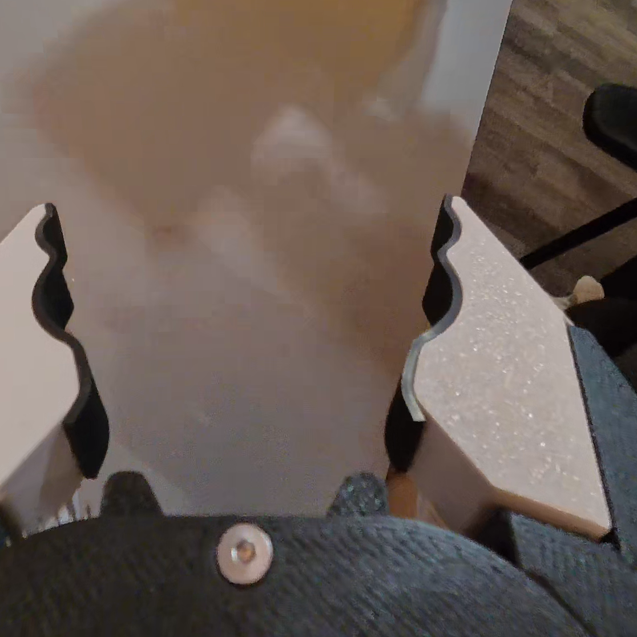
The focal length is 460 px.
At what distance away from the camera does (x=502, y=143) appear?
5.185 feet

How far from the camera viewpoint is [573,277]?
1448 millimetres

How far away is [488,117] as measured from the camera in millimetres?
1600

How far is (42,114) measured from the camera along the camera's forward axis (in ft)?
0.625

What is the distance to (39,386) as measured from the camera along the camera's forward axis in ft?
0.231

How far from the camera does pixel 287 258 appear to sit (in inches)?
8.93

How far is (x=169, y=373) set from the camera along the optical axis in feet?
0.612

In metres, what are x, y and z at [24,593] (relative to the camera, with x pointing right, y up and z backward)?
(-0.031, -0.027, -0.049)

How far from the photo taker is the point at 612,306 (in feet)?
1.286

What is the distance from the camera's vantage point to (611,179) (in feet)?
5.794

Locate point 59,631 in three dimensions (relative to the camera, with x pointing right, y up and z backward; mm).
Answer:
(-26, -30, -47)
